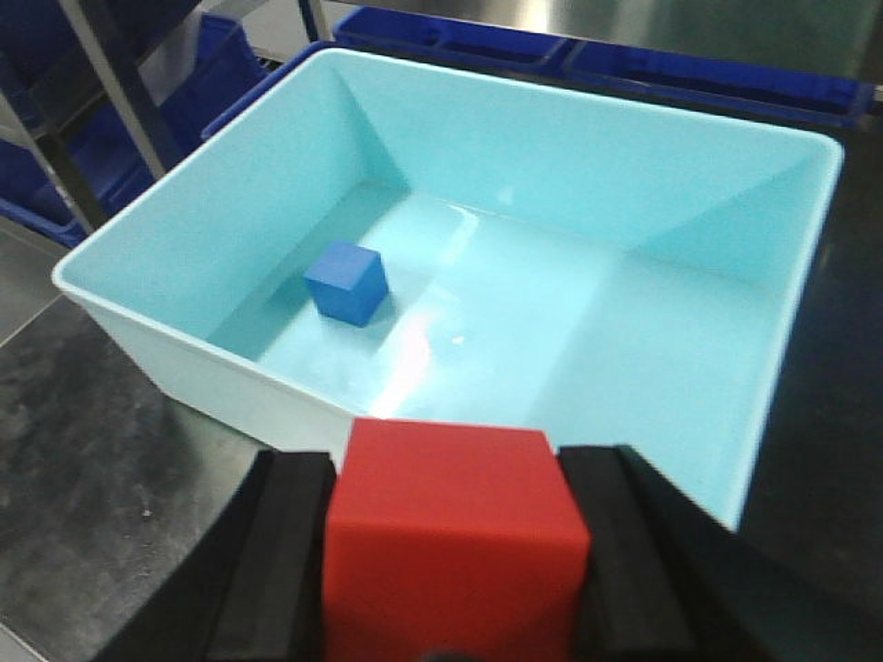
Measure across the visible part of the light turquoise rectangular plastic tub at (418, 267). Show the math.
Real size ≈ 32.3 cm
Edges: (121, 215), (788, 333)
Size in pixels = √((788 − 121)² + (333 − 215)²) = 677 px
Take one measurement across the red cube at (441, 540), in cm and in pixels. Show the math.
Real size ≈ 3.3 cm
Edges: (326, 540), (588, 540)
Size in pixels = 588 − 326 = 262 px
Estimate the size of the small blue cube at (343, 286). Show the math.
Real size ≈ 5.0 cm
Edges: (324, 315), (368, 250)
Size in pixels = √((368 − 324)² + (315 − 250)²) = 78 px
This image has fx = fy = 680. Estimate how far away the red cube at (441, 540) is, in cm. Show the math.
Depth = focal length × real size / size in pixels = 680 × 3.3 / 262 = 8.6 cm
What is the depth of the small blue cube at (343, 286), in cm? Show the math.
Depth = focal length × real size / size in pixels = 680 × 5.0 / 78 = 43.6 cm
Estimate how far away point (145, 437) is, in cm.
40.3
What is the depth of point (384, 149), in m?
0.494
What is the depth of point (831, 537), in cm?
31.5
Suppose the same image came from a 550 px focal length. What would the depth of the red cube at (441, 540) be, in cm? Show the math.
Depth = focal length × real size / size in pixels = 550 × 3.3 / 262 = 6.9 cm
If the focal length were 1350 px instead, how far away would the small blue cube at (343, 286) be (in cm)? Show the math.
Depth = focal length × real size / size in pixels = 1350 × 5.0 / 78 = 86.5 cm
